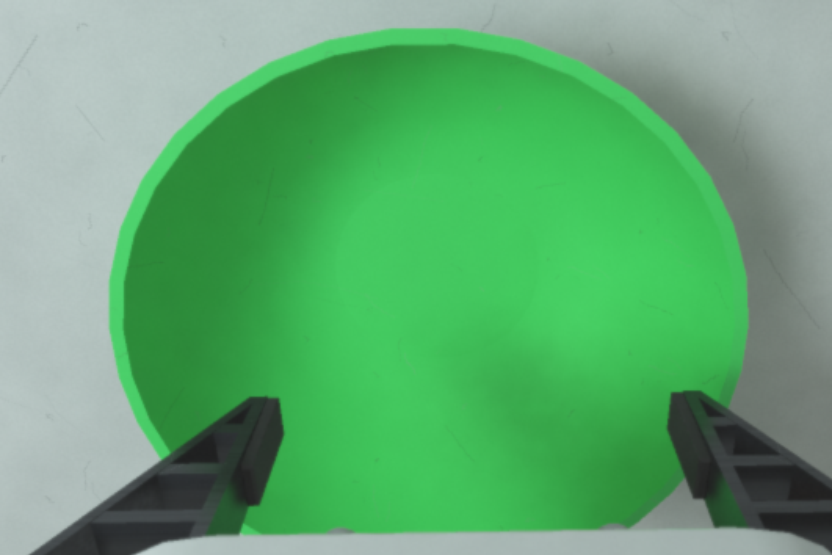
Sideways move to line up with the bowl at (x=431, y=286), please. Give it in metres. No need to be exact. Estimate: 0.01 m to the left.
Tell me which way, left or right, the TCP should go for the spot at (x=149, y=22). I'd say left.
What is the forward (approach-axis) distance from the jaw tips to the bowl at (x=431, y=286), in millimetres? The bowl at (x=431, y=286): 60 mm.
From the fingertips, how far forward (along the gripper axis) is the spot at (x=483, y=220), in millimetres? Around 61 mm to go.
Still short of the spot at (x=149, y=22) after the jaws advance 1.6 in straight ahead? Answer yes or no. Yes
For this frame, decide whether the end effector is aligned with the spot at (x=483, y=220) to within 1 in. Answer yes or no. Yes
